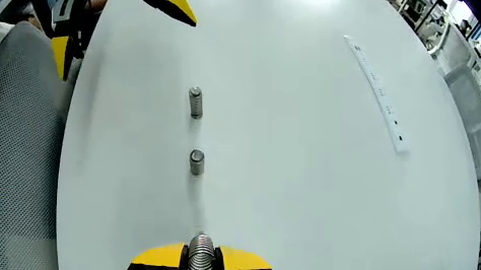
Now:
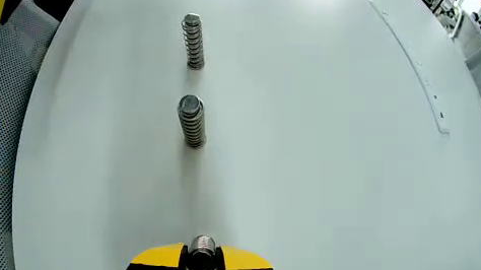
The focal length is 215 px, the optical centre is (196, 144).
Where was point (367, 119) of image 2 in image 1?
[324, 151]
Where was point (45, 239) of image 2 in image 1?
[87, 239]
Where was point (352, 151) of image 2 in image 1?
[308, 177]
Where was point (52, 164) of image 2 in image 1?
[92, 185]
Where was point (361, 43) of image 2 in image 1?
[330, 85]
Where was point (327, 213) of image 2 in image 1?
[286, 219]
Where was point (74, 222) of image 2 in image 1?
[112, 226]
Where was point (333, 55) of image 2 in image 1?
[301, 101]
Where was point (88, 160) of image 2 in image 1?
[122, 183]
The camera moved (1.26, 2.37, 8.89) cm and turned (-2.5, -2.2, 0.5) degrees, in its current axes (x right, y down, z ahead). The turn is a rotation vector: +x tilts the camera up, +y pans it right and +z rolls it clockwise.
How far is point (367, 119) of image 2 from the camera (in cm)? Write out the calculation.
Same point in image 1: (324, 151)
Lens distortion: too large to triangulate
Depth: about 17.1 cm
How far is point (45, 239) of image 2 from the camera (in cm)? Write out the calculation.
Same point in image 1: (87, 239)
Lens distortion: too large to triangulate
Depth: about 14.9 cm
